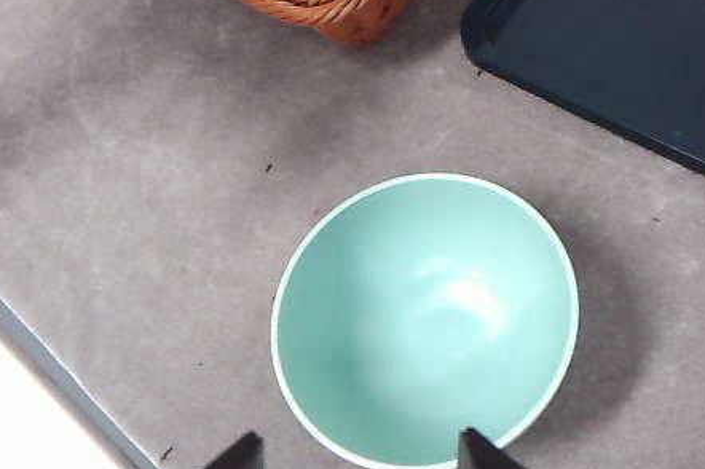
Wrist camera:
Q1. Panning which way, right or left, would bring the dark tray at (689, 24) through the centre of the view before it exits?
A1. right

Q2. Cropping away the half of the image with the part of the dark tray at (689, 24), which half would be kept, left or right?
A2. left

